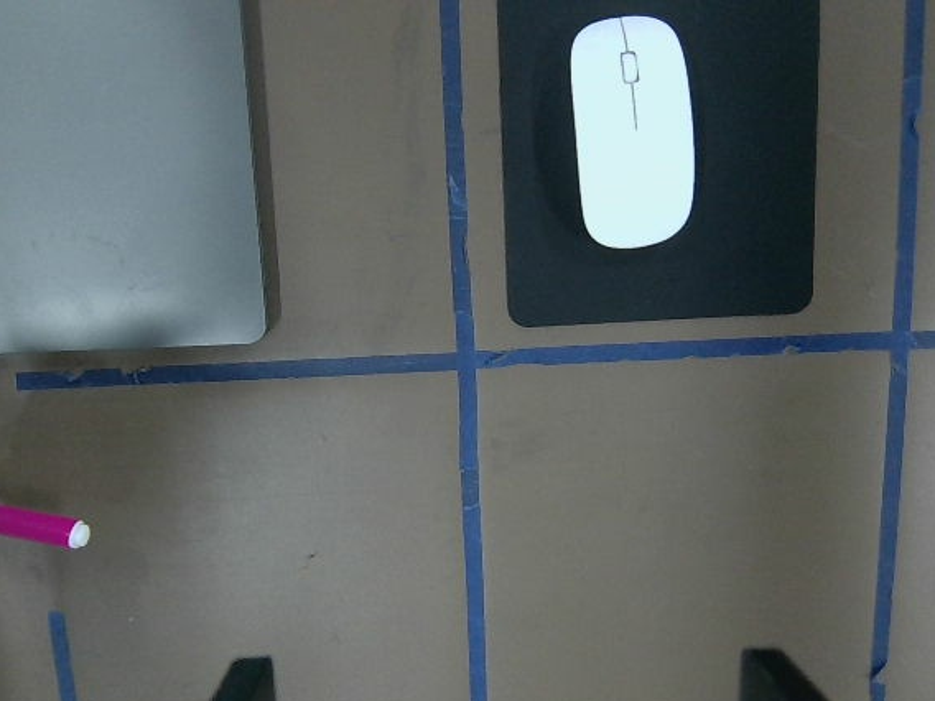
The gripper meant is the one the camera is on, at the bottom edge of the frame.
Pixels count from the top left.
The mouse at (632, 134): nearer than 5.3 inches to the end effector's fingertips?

no

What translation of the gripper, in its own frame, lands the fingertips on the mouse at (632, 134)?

right 3.1 inches; up 6.3 inches; forward 9.3 inches

